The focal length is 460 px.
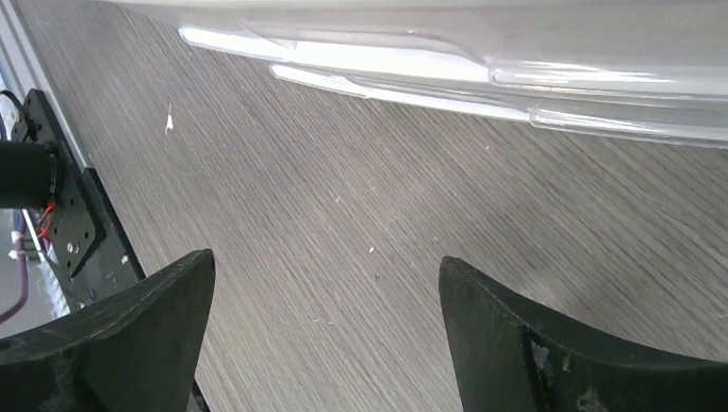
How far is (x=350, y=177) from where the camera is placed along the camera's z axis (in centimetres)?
25.4

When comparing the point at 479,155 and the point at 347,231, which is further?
the point at 347,231

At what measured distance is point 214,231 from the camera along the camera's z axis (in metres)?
0.310

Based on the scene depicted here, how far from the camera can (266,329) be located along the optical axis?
0.928 ft

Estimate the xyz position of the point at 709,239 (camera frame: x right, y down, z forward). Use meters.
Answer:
(0.125, 0.012, 0.174)

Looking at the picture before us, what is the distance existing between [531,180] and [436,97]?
60 millimetres

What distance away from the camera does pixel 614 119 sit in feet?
0.621

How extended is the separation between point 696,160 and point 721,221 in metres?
0.024

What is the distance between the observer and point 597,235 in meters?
0.193

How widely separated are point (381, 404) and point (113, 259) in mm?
263

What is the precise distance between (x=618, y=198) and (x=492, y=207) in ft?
0.164

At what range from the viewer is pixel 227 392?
0.981ft

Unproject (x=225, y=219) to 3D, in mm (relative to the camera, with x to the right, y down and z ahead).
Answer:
(-94, 9, 305)

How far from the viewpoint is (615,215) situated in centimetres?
19.0

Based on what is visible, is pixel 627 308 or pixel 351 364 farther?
pixel 351 364

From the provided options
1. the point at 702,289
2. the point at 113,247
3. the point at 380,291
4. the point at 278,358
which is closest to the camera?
the point at 702,289

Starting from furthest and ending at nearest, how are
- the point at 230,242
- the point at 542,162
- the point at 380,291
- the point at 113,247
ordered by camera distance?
the point at 113,247 > the point at 230,242 > the point at 380,291 > the point at 542,162

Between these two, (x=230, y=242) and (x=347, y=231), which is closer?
(x=347, y=231)

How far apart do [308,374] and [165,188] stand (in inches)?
7.04

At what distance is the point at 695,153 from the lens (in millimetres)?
177

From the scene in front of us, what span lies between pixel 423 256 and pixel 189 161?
19.1 centimetres

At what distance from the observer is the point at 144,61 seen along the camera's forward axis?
0.359 m

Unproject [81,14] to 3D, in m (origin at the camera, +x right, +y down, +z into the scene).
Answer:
(-0.266, -0.181, 0.415)
